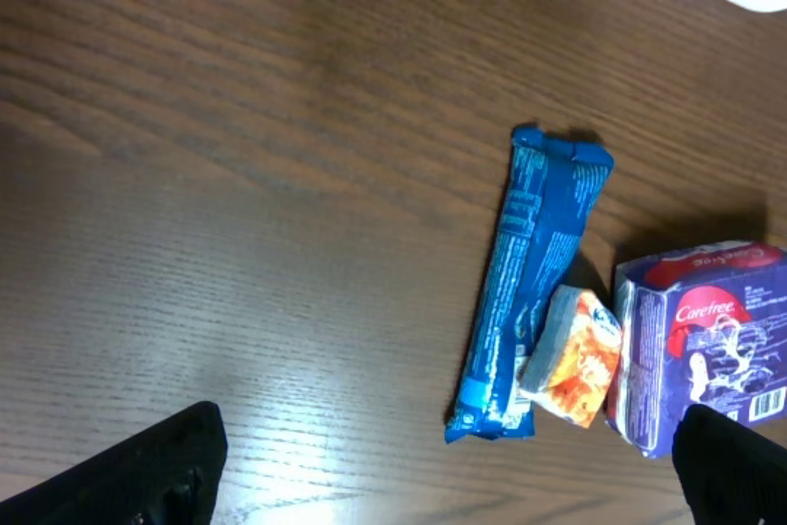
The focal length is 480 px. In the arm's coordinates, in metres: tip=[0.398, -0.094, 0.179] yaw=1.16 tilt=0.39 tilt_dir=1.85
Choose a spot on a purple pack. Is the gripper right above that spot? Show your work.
Purple pack: pixel (710, 299)
Where the gripper would land: (344, 256)
Offset right in the picture ≈ 0.205 m
Offset up in the picture ≈ -0.023 m
Picture right, in the arm's axes = (cos(yaw), sin(yaw)) = (cos(1.16), sin(1.16)) = (0.399, 0.917)
Picture up, in the arm's axes = (-sin(yaw), cos(yaw)) = (-0.917, 0.399)
Move = offset right * picture right + offset up * picture up = 0.205 * (0.399, 0.917) + (-0.023) * (-0.917, 0.399) = (0.103, 0.179) m
Goal = tip + move = (0.398, -0.094) + (0.103, 0.179) = (0.501, 0.085) m
Length of the move = sqrt(0.103^2 + 0.179^2) = 0.207 m
Lined up (within 0.02 m)? 0.207 >= 0.02, so no
